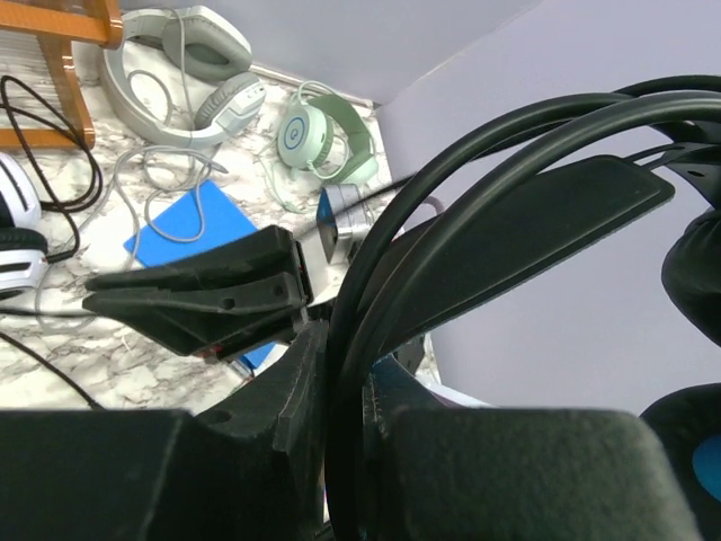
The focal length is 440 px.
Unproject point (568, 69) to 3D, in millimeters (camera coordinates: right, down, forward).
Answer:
(340, -344, 728)

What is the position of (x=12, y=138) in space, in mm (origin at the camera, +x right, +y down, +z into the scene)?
(-360, -141, 448)

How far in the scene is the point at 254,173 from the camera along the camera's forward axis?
27.08 inches

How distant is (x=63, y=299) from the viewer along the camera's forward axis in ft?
1.532

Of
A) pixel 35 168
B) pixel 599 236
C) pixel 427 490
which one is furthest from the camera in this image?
pixel 35 168

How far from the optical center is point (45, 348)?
44.6cm

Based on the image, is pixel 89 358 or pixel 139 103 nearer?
pixel 89 358

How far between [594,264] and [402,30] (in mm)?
509

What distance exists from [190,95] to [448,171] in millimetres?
632

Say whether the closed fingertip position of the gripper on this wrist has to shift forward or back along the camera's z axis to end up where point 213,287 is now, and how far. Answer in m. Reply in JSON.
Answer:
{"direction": "forward", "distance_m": 0.148}

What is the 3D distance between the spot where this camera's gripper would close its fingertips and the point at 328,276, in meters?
0.146

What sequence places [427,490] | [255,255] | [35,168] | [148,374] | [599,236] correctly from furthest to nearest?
1. [148,374]
2. [35,168]
3. [255,255]
4. [599,236]
5. [427,490]

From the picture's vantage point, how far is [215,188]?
62.6cm

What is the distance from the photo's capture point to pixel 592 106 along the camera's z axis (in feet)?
0.368

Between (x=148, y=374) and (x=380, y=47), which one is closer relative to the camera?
(x=148, y=374)

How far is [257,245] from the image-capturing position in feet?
0.969

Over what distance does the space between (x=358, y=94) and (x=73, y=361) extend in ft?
2.386

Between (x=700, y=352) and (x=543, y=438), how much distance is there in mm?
764

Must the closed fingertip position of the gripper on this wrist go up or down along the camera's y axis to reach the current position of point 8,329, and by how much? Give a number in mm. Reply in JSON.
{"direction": "down", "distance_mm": 34}

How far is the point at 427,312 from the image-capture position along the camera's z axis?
0.338 feet

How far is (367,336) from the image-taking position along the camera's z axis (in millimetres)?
96

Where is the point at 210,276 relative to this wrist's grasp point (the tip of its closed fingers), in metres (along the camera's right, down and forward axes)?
(-0.095, -0.018, 0.141)

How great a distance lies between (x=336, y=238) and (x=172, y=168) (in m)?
0.418

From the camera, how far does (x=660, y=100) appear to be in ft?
0.325

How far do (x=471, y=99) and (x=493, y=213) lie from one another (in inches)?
32.50

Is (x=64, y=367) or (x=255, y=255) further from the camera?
(x=64, y=367)

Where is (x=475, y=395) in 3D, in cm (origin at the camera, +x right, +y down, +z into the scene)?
(22.3, 23.8, 88.2)
